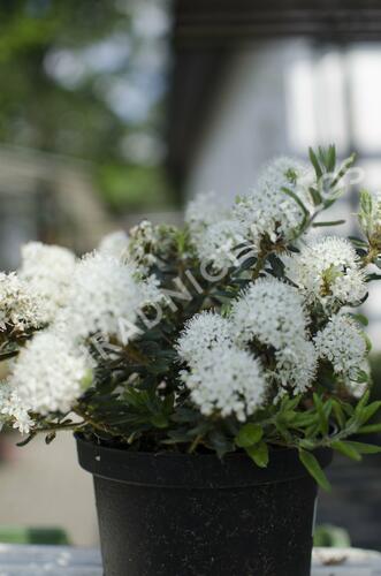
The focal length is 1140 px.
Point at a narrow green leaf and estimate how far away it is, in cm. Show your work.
Pixel: (314, 469)
Edge pixels: (301, 449), (329, 490)
Apparent span = √((329 - 301)² + (490 - 449)²) = 50 px
Real span ≈ 3.4 cm
Distance = focal length × real span / apparent span = 1140 × 3.4 / 50 = 77.5 cm
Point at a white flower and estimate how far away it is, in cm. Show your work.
Pixel: (104, 297)
Edge pixels: (59, 326), (135, 277)
Apparent span = √((135 - 59)² + (326 - 277)²) = 90 px
Real span ≈ 5.9 cm
Distance = focal length × real span / apparent span = 1140 × 5.9 / 90 = 74.7 cm
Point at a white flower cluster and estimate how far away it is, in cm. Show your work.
Pixel: (238, 335)
Edge pixels: (191, 389), (304, 310)
Apparent span = √((304 - 191)² + (389 - 310)²) = 138 px
Real span ≈ 9.4 cm
Distance = focal length × real span / apparent span = 1140 × 9.4 / 138 = 77.7 cm
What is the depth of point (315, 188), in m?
0.879
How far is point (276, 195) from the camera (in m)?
0.839
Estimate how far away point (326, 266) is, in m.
0.824
